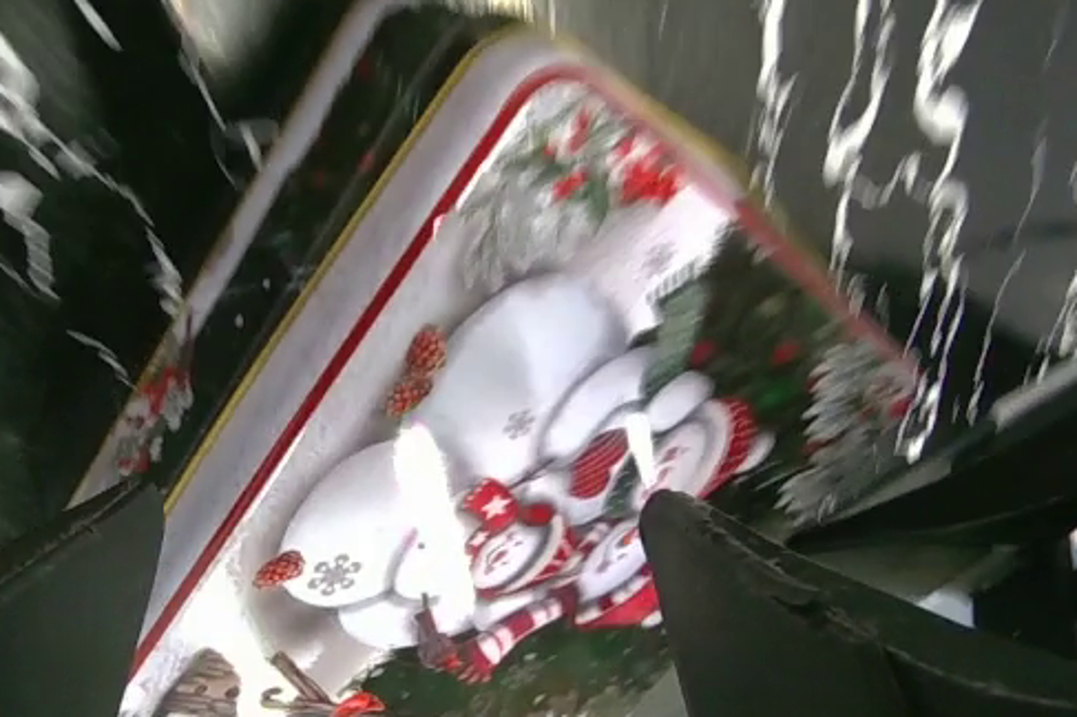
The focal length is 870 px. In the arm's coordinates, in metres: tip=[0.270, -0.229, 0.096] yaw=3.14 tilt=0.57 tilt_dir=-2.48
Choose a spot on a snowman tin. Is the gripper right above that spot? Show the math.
Snowman tin: pixel (551, 324)
Spot straight below the gripper: (369, 461)
Offset right in the image ≈ 0.037 m
Offset up in the image ≈ 0.021 m
Image right, in the arm's axes = (cos(yaw), sin(yaw)) = (cos(3.14), sin(3.14)) = (-1.000, 0.002)
Image up, in the arm's axes = (-sin(yaw), cos(yaw)) = (-0.002, -1.000)
Move = offset right × image right + offset up × image up = 0.037 × (-1.000, 0.002) + 0.021 × (-0.002, -1.000) = (-0.037, -0.021) m
New position = tip + move = (0.270, -0.229) + (-0.037, -0.021) = (0.233, -0.250) m
Length of the move = √((-0.037)² + (-0.021)²) = 0.043 m
Lined up (within 0.02 m)? 0.043 ≥ 0.02, so no
